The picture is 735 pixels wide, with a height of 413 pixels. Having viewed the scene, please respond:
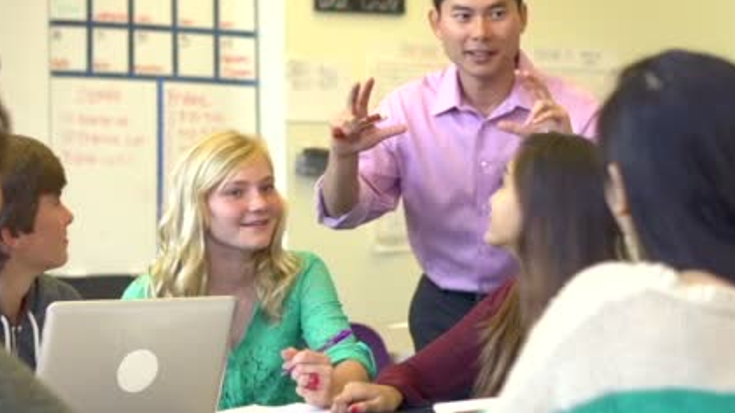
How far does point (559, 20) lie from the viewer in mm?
5494

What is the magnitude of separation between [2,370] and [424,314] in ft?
7.50

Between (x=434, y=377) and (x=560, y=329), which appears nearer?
(x=560, y=329)

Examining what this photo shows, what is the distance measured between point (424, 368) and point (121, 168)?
2.46 metres

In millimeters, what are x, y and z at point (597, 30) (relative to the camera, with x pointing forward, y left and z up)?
(5570, -859, 656)

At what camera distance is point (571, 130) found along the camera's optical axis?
3.14 meters

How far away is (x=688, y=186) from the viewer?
1.38 metres

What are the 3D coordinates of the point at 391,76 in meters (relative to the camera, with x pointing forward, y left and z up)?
(5.08, -0.08, 0.44)

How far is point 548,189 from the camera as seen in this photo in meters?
1.92

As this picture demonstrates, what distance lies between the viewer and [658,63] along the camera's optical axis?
4.75ft

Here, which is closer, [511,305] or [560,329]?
[560,329]

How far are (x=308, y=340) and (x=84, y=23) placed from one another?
2.18m

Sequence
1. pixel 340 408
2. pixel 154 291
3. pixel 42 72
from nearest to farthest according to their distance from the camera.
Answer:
pixel 340 408
pixel 154 291
pixel 42 72

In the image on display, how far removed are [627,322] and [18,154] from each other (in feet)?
5.24

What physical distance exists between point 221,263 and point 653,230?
73.3 inches

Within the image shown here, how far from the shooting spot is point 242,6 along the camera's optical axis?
5120mm

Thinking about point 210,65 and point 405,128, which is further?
point 210,65

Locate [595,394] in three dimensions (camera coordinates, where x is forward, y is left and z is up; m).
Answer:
(1.32, -0.20, -0.17)

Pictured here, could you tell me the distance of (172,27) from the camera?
16.4ft

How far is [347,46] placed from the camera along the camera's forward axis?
16.4 ft

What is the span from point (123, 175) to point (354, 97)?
1944mm

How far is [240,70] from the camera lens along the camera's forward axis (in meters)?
5.10

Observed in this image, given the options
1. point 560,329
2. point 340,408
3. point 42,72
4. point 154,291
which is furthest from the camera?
point 42,72
